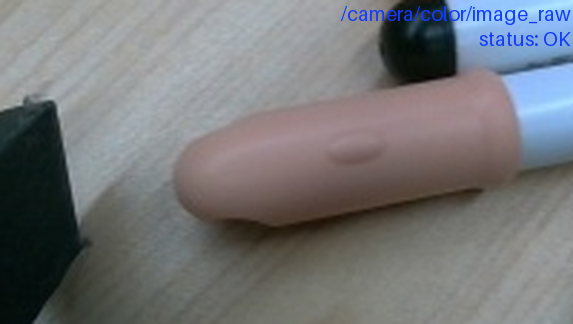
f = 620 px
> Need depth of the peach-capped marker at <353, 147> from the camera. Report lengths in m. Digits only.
0.083
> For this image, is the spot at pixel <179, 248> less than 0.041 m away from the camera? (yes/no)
No
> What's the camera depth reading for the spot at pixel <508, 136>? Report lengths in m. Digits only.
0.084
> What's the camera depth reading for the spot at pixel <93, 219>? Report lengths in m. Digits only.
0.097
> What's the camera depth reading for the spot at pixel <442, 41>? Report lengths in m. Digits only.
0.090
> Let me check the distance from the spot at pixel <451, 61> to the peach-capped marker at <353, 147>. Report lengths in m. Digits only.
0.022
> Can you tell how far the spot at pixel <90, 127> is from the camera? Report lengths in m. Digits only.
0.103
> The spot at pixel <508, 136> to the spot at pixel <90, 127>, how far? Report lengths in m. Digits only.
0.065
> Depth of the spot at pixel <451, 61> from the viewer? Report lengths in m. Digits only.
0.091
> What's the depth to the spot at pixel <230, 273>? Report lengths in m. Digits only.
0.093
